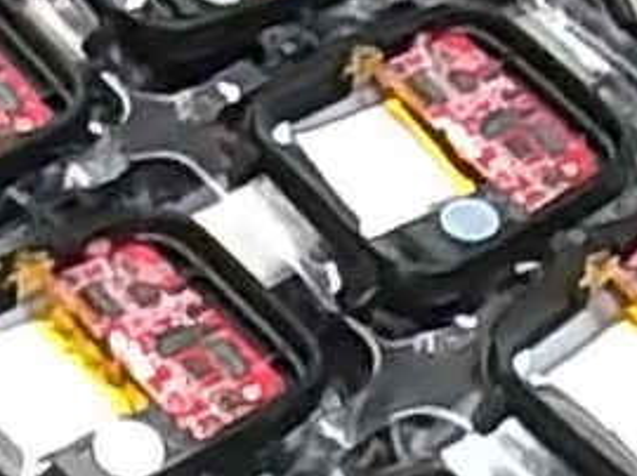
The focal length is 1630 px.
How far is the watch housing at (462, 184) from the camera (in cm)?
21.0
